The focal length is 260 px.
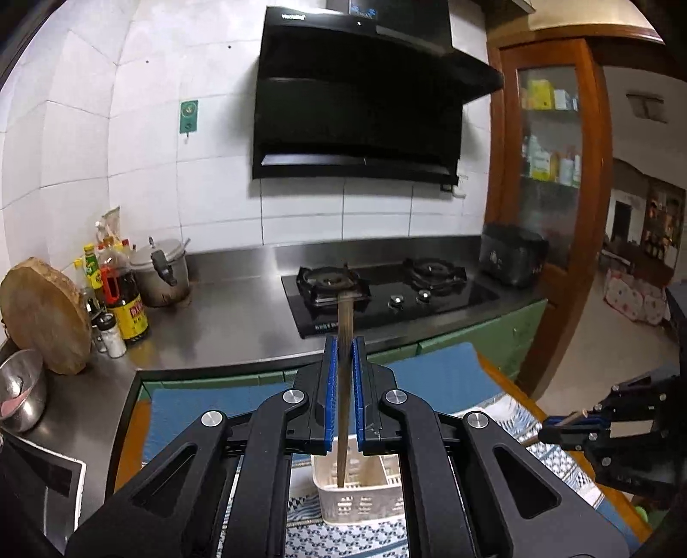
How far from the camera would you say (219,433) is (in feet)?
0.20

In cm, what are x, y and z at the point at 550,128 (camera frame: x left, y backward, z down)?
(-101.2, -85.6, -73.8)

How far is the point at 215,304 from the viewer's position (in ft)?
2.61

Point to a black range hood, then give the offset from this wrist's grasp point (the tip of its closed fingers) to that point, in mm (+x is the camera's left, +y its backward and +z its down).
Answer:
(365,99), offset (-73, -691, -698)

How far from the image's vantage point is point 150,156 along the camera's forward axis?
71.3 cm

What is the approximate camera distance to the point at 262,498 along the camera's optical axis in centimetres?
4.0

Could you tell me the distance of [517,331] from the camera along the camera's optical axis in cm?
93.9

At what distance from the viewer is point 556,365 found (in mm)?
1083

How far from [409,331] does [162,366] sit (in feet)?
2.15

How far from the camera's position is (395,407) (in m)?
0.07

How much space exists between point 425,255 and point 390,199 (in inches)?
12.99

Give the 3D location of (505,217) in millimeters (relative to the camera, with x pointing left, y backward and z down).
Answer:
(-879, -1244, -331)

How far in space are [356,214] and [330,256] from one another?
0.674 ft

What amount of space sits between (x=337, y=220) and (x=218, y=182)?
1.652 ft

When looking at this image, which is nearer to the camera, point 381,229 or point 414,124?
point 414,124

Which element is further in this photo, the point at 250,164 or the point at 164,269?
the point at 250,164

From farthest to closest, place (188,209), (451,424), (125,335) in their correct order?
(188,209)
(125,335)
(451,424)

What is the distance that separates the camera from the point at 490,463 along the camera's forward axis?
0.05 metres
